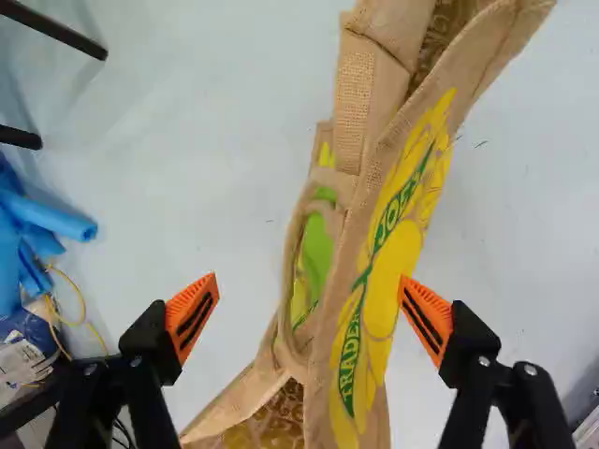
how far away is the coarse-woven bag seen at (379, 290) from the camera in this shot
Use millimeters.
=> 268 millimeters
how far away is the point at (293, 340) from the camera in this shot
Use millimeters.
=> 184 millimeters
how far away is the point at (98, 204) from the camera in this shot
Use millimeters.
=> 598 millimeters
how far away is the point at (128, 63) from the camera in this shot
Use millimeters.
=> 508 millimeters
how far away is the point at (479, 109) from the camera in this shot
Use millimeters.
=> 358 millimeters
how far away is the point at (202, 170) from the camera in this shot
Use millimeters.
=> 502 millimeters
